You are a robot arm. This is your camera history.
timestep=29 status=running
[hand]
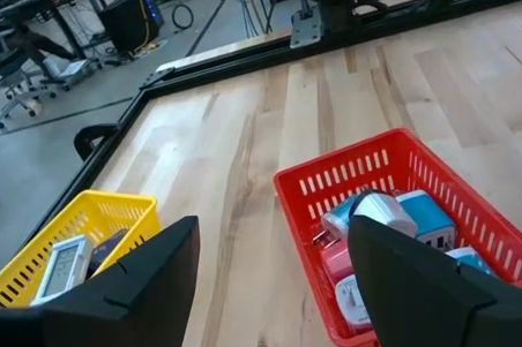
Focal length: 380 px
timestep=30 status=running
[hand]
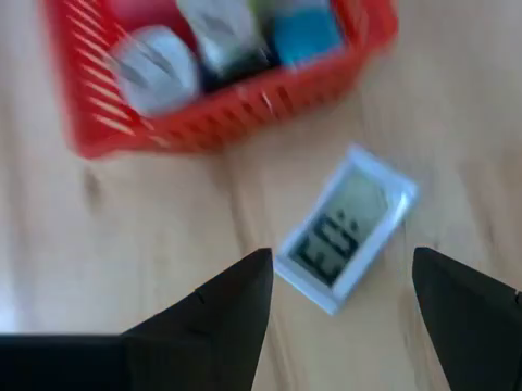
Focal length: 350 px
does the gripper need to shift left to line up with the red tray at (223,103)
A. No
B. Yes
B.
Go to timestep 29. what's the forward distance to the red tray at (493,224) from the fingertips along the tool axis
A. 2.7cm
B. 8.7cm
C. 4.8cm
B.
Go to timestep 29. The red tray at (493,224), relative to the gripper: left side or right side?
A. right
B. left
A.
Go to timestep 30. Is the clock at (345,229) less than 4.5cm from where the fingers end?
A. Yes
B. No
A.
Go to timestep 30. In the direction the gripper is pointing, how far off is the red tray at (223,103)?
1.3cm
